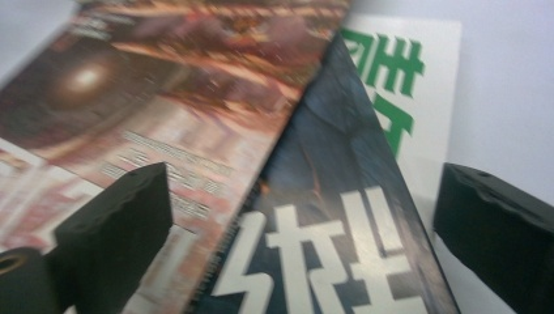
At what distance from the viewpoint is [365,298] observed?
3.29 inches

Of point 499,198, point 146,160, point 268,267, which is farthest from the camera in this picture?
point 146,160

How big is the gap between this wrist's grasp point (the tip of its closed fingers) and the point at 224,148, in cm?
3.2

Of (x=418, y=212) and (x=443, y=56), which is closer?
(x=418, y=212)

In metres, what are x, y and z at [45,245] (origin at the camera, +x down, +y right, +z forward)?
(0.031, -0.081, 0.098)

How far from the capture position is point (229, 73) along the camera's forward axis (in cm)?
13.9

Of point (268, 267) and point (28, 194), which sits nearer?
point (268, 267)

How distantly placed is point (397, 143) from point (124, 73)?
5.64 inches

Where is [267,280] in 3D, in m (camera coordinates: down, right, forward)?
(0.040, -0.003, 0.092)

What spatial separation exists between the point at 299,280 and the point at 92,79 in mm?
152

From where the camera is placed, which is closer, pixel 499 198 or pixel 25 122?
pixel 499 198

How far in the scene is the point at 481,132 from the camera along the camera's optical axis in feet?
0.44

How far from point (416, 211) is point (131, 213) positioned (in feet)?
0.28

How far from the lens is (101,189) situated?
0.376ft

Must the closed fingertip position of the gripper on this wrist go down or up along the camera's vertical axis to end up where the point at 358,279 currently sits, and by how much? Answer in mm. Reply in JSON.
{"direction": "down", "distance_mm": 31}

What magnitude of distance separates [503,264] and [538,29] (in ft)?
0.54

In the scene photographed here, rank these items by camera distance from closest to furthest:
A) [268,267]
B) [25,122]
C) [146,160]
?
1. [268,267]
2. [146,160]
3. [25,122]

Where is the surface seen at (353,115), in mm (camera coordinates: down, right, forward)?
(-17, 32, 120)

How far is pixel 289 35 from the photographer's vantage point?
0.14 metres

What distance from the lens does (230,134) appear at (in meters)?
0.12

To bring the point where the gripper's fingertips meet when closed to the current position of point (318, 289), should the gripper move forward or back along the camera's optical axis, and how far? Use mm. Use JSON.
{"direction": "back", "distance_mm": 25}

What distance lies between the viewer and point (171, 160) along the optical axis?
0.384 feet

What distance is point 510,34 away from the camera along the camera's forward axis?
0.16 meters

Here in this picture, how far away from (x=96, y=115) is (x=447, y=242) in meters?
0.16

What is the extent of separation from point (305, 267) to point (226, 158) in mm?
50

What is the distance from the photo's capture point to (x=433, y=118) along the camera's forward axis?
4.74 inches

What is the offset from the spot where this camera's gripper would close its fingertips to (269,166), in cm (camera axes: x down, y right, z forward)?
(-0.2, -1.1, 0.2)
